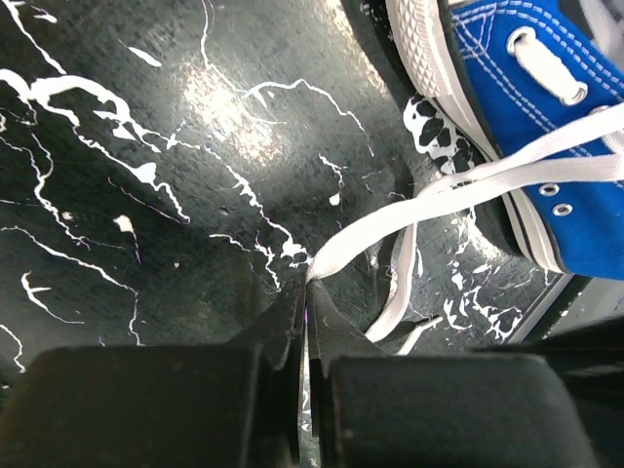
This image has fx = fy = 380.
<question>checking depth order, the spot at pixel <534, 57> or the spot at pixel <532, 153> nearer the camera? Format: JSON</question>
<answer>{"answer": "spot at pixel <534, 57>"}</answer>
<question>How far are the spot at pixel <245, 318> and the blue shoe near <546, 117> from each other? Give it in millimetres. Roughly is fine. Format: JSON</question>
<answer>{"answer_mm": 158}</answer>
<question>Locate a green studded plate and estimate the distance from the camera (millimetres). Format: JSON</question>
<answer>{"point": null, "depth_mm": null}</answer>
